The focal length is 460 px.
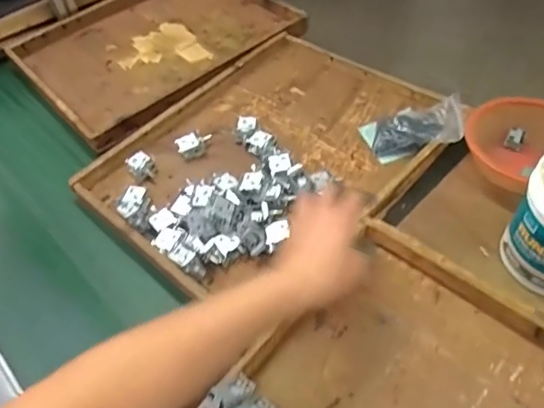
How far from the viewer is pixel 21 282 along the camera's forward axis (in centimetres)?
73.1

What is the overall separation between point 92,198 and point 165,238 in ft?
0.485

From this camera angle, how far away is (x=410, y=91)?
2.467ft

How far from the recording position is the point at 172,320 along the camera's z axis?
1.148 ft

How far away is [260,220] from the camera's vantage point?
62.7 centimetres

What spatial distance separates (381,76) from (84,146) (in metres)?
0.541

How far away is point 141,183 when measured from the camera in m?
0.719

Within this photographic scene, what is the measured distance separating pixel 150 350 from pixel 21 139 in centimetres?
69.2

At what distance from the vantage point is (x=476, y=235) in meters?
0.578

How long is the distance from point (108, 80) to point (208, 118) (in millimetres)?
224

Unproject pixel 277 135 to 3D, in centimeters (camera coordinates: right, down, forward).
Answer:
(0.9, -11.0, 74.5)

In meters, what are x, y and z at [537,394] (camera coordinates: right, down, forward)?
(0.257, 0.185, 0.448)

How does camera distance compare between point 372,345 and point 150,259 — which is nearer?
point 372,345

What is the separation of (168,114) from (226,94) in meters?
0.107

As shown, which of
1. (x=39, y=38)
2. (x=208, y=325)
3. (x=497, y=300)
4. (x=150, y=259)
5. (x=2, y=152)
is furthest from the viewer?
(x=39, y=38)

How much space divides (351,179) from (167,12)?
613mm

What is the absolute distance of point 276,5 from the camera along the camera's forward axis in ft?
3.086

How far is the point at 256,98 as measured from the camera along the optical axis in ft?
2.664

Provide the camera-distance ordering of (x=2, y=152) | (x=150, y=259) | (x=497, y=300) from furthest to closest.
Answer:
(x=2, y=152) → (x=150, y=259) → (x=497, y=300)

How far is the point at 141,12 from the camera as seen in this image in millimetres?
1016

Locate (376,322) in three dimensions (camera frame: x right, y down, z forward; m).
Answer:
(0.114, 0.131, 0.510)

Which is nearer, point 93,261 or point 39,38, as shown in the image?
point 93,261

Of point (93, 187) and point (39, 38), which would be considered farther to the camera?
point (39, 38)
